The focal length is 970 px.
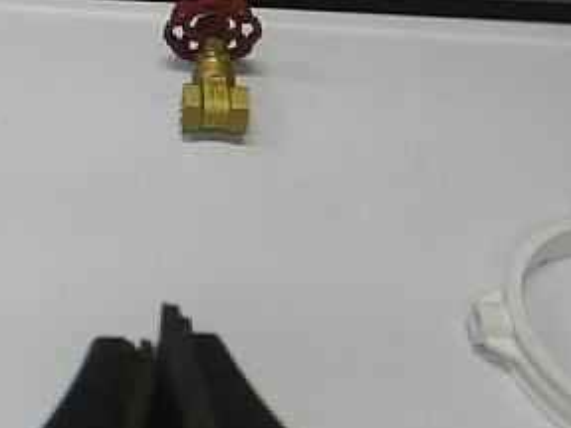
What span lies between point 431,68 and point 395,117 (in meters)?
0.053

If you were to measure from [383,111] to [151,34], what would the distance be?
13.8 cm

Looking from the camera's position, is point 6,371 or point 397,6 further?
point 397,6

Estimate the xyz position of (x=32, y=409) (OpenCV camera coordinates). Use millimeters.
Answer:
(-97, 75, 369)

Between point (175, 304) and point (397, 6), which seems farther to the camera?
point (397, 6)

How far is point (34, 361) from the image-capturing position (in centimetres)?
38.4

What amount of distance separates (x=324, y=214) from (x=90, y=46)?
0.170 metres

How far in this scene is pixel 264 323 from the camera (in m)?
0.418

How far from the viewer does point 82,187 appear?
456mm

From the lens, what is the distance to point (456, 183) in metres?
0.500

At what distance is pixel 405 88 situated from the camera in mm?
548

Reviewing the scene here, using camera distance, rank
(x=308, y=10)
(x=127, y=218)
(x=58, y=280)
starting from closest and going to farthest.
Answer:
(x=58, y=280) < (x=127, y=218) < (x=308, y=10)

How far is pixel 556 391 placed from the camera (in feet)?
1.318

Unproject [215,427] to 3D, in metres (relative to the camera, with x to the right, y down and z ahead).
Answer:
(-0.007, 0.021, 0.098)

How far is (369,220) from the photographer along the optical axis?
47.1cm

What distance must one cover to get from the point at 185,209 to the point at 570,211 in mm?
188

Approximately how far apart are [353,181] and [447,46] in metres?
0.137

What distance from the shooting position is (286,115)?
1.694 ft

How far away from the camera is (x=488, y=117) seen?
21.28 inches

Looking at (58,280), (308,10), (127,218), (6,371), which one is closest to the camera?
(6,371)

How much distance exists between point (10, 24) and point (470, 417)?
1.061ft

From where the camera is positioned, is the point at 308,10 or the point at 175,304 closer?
the point at 175,304

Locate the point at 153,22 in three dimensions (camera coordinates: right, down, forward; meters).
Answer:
(-0.076, -0.111, 0.558)
